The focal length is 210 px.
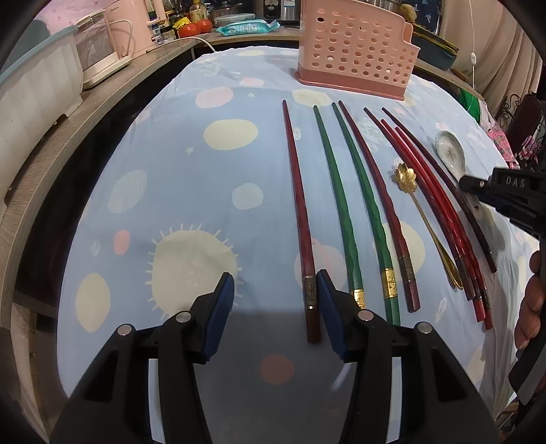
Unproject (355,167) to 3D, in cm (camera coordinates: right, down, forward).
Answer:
(7.1, -4.7, 16.9)

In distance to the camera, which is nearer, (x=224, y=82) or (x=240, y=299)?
(x=240, y=299)

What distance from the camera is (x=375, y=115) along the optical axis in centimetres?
21.5

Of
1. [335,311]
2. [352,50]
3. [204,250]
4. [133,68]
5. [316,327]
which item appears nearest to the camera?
[335,311]

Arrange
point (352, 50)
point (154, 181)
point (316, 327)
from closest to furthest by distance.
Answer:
point (316, 327), point (154, 181), point (352, 50)

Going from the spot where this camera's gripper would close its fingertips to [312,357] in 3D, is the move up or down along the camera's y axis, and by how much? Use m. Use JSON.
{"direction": "down", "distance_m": 0.042}

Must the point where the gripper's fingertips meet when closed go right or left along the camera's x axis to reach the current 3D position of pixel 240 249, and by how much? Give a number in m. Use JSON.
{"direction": "left", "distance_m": 0.021}

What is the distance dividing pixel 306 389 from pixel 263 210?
0.120 metres

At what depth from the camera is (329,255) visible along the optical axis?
0.130 metres

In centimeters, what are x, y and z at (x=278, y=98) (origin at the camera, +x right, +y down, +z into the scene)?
(0.7, -15.0, 22.5)

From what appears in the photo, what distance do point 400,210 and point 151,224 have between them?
19.6 centimetres

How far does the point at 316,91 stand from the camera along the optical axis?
0.782 ft

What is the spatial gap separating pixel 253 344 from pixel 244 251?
0.058 meters

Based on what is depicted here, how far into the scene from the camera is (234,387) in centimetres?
9.0

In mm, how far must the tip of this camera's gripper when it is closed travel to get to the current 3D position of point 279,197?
56

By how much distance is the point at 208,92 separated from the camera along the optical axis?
0.238 meters

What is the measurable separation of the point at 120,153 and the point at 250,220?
0.608ft

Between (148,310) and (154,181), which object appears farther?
(154,181)

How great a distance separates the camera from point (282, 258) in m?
0.130

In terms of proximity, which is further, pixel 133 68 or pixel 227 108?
pixel 133 68

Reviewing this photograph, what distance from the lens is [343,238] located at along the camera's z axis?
13.6cm

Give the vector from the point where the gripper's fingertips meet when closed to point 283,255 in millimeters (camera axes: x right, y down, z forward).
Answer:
(6, -13, 0)

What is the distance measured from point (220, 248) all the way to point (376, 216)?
0.113m

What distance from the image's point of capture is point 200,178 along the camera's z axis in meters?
0.162

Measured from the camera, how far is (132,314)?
0.107 m

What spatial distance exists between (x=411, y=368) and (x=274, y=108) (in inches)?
9.72

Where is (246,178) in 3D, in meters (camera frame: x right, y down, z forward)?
(-0.021, -0.034, 0.161)
